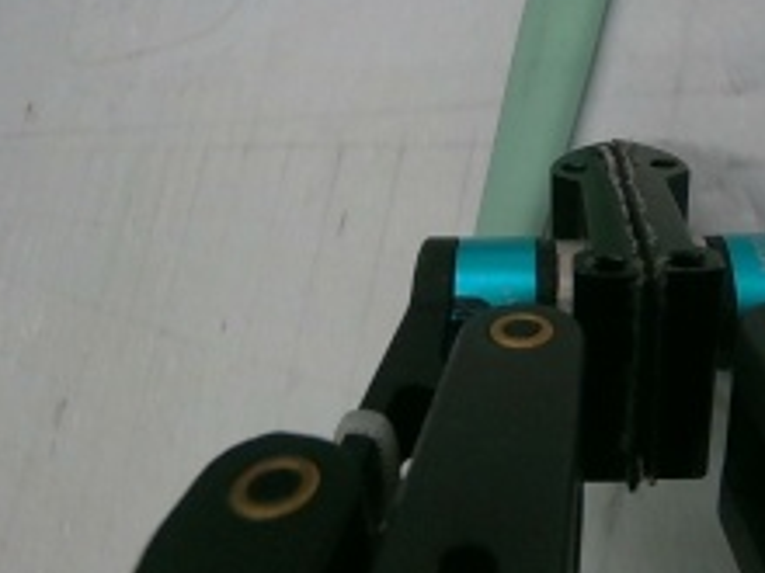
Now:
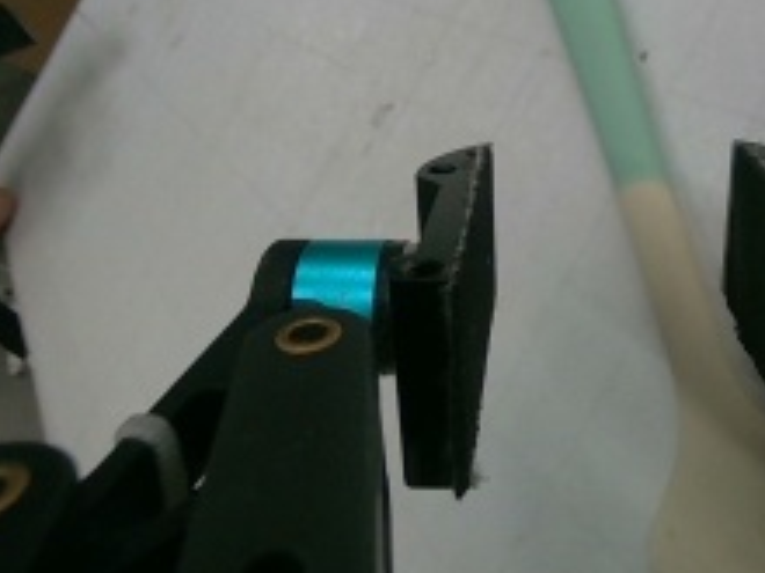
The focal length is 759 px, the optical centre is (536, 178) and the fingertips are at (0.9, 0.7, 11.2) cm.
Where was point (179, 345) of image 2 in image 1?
out of view
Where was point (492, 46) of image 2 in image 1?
[128, 331]
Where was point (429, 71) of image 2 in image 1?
[88, 361]
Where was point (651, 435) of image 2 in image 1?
out of view
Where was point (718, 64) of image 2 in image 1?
[266, 326]
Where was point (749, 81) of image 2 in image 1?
[285, 338]
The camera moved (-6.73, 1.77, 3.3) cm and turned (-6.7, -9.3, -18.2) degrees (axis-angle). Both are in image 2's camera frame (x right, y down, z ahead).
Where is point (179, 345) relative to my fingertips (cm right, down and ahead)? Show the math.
Match in image 1: out of view, so can't triangulate
Depth: about 23.0 cm
Right of the camera = (x - centre x) * depth / focal length = (179 - 536) * 23.0 / 759 = -10.8 cm
Down from the camera = (y - centre y) * depth / focal length = (345 - 178) * 23.0 / 759 = 5.1 cm
From the fingertips = (right, down, depth) - fingertips = (-10.8, 5.1, 23.0) - (0.9, 0.7, 11.2) = (-11.7, 4.4, 11.8) cm
Would the fingertips close on that exact spot? no
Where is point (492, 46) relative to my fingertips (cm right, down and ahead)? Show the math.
Match in image 1: (128, 331)
Lens distortion: small
Without the rotation = (128, 331) rotated by (6.7, 9.3, 18.2) degrees = (265, 129)
Shift in x = 265 - 492 = -227 px
Pixels from centre = 265 - 536 = -271 px
Depth = (focal length * move right - pixels from centre * move ahead) / shift = (759 * (-6.73) - (-271) * 3.3) / (-227) = (-5108.07 - (-894.3)) / (-227) = -4213.77 / (-227) = 18.6 cm
Right of the camera = (x - centre x) * depth / focal length = (492 - 536) * 18.6 / 759 = -1.1 cm
Down from the camera = (y - centre y) * depth / focal length = (46 - 178) * 18.6 / 759 = -3.2 cm
From the fingertips = (right, down, depth) - fingertips = (-1.1, -3.2, 18.6) - (0.9, 0.7, 11.2) = (-2.0, -3.9, 7.4) cm
Would the fingertips close on that exact spot? no
